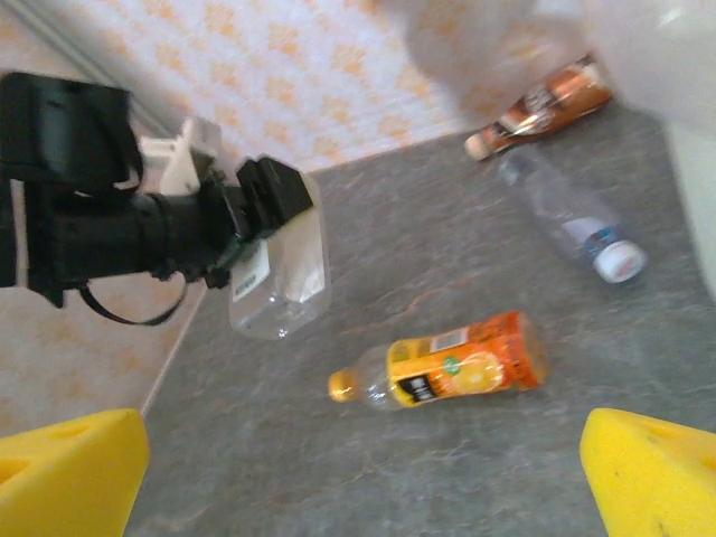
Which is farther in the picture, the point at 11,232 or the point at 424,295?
the point at 424,295

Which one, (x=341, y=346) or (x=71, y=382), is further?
(x=71, y=382)

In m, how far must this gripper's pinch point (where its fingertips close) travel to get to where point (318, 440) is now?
0.416

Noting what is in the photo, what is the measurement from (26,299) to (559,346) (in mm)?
743

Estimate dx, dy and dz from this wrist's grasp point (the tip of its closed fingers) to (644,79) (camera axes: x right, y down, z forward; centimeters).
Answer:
(11.4, -11.0, 8.3)

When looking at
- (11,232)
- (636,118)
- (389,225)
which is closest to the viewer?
(11,232)

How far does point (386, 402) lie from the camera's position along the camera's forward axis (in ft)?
1.364

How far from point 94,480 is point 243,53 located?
67.3 cm

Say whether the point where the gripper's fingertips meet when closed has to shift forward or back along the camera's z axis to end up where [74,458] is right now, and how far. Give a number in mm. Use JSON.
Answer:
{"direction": "back", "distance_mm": 22}

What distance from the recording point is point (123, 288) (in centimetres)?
77.5

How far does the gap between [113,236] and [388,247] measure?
1.179ft

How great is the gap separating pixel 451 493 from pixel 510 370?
12.0 centimetres

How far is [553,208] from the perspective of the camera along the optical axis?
463 millimetres

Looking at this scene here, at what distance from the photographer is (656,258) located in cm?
37.6

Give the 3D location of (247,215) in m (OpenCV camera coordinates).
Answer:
(-0.087, -0.038, 0.332)

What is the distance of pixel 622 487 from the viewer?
0.263 ft

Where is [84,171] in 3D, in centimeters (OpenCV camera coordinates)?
(-16.5, -5.5, 25.7)

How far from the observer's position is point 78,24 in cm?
68.8

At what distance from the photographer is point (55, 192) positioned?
0.855ft

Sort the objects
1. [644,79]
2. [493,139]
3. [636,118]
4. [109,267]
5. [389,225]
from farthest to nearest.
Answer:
1. [389,225]
2. [493,139]
3. [636,118]
4. [109,267]
5. [644,79]

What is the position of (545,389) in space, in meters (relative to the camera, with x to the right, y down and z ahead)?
(0.155, 0.106, 0.370)

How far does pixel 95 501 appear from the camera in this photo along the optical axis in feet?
0.253

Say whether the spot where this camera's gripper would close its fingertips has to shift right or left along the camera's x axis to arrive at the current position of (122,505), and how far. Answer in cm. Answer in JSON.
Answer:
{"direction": "left", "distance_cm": 4.8}

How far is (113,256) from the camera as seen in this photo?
0.282 m

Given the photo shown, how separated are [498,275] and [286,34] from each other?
42.6 centimetres

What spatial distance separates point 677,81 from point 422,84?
0.463m
